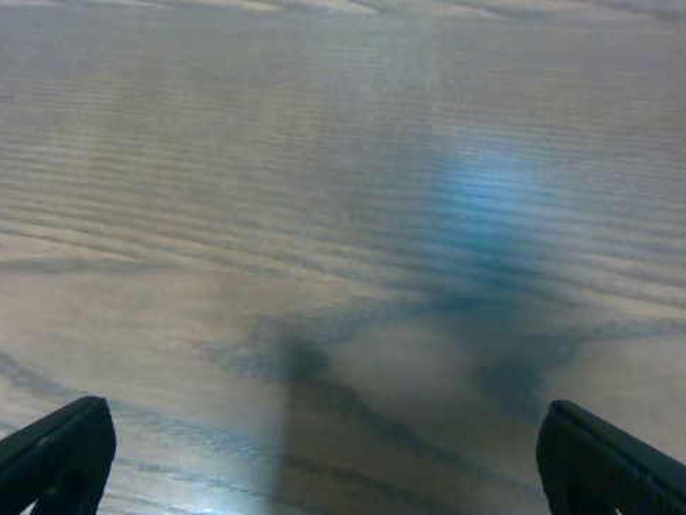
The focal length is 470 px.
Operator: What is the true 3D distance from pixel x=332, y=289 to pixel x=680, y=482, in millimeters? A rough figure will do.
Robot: 151 millimetres
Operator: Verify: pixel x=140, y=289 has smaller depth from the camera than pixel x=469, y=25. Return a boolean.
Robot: true
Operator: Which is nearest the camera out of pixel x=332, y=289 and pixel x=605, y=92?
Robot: pixel x=332, y=289
